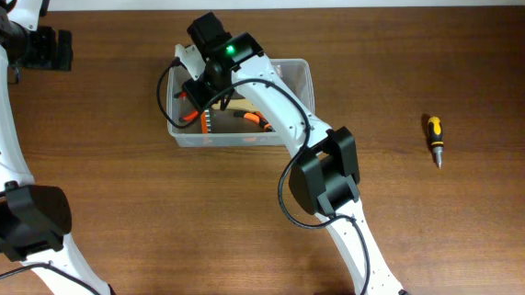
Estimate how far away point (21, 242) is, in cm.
50.7
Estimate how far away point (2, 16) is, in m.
0.524
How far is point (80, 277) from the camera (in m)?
0.598
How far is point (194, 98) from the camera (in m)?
0.815
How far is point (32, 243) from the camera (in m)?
0.516
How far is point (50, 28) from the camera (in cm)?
65.9
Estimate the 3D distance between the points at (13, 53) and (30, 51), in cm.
4.2
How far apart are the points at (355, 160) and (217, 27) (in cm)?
32.8
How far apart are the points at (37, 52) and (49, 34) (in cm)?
3.4
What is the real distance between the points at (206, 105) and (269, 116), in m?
0.215
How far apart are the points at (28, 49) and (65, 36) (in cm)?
7.2
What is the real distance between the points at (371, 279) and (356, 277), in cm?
2.7
